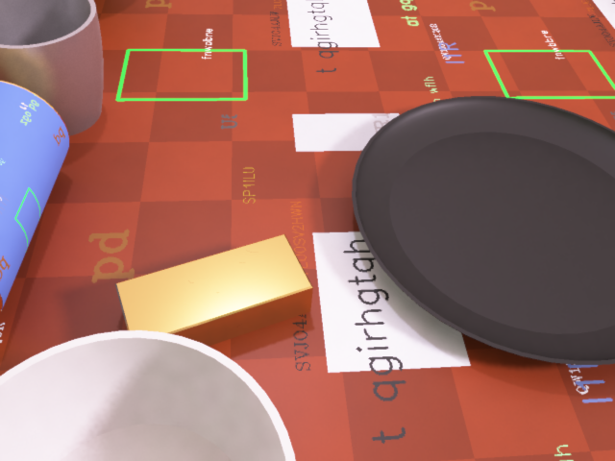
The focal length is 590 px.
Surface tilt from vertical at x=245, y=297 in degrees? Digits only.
90
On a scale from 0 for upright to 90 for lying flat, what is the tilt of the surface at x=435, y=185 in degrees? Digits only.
90
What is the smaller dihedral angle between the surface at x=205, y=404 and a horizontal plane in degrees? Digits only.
74
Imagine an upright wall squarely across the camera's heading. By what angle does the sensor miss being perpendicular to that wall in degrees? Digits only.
41
